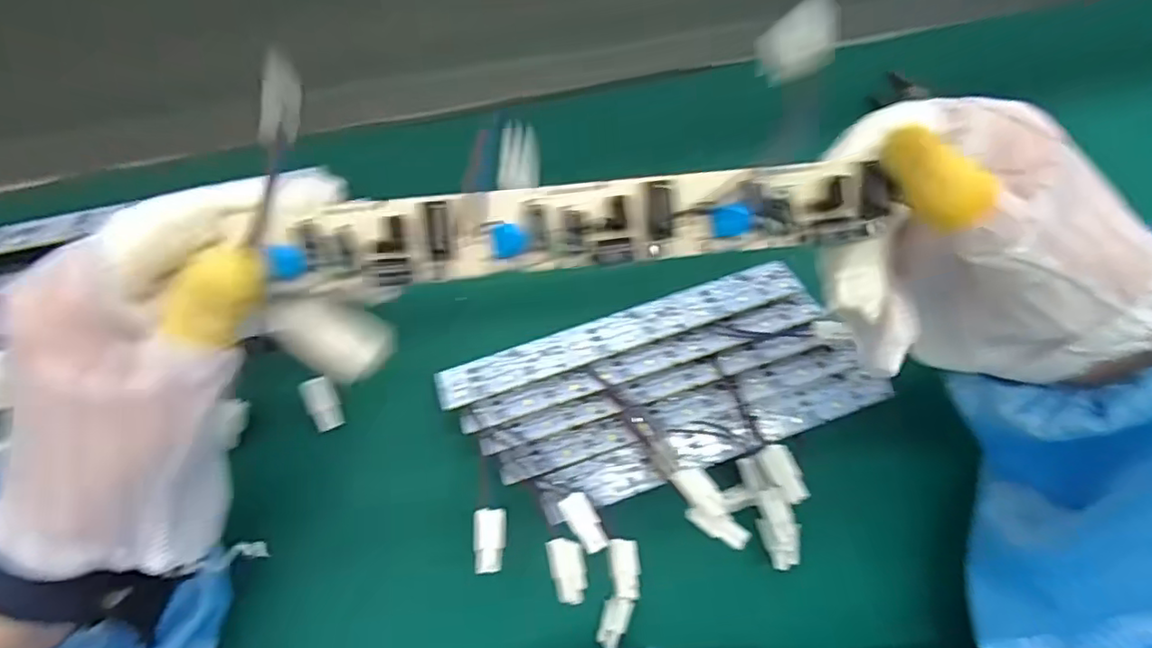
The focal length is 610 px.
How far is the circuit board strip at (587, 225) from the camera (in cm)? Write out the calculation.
Edge pixels: (294, 241), (887, 192)
Real span ≈ 17.3 cm
Span in pixels = √((887 - 294)² + (241 - 192)²) = 595 px
Depth = focal length · real span / span in pixels = 610 · 17.3 / 595 = 17.7 cm
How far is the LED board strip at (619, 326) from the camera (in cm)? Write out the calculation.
Edge pixels: (436, 393), (795, 275)
Real span ≈ 19.6 cm
Span in pixels = √((795 - 436)² + (393 - 275)²) = 378 px
Depth = focal length · real span / span in pixels = 610 · 19.6 / 378 = 31.6 cm
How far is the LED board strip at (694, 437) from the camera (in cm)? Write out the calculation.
Edge pixels: (553, 499), (870, 380)
Real span ≈ 17.5 cm
Span in pixels = √((870 - 553)² + (499 - 380)²) = 339 px
Depth = focal length · real span / span in pixels = 610 · 17.5 / 339 = 31.5 cm
